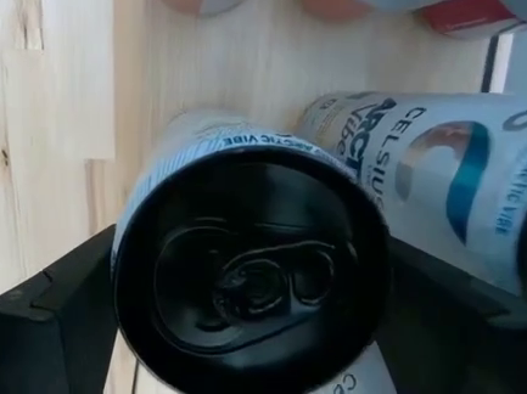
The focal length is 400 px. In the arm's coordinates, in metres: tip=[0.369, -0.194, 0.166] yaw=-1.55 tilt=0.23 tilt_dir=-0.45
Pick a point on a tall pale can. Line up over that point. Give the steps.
Tall pale can: pixel (250, 269)
Where the gripper would land: (247, 244)
Gap right in the picture ~ -0.006 m
Gap up in the picture ~ 0.004 m
Picture right, in the arm's axes = (cos(yaw), sin(yaw)) = (cos(-1.55), sin(-1.55)) = (0.021, -1.000)
Picture up, in the arm's axes = (-sin(yaw), cos(yaw)) = (1.000, 0.021)
Move = gap right * picture right + gap up * picture up = -0.006 * (0.021, -1.000) + 0.004 * (1.000, 0.021) = (0.004, 0.006) m
New position = tip + move = (0.369, -0.194) + (0.004, 0.006) = (0.373, -0.188) m
Distance to move = sqrt(0.004**2 + 0.006**2) = 0.007 m
Lined up before moving (within 0.02 m)? 0.007 < 0.02, so yes
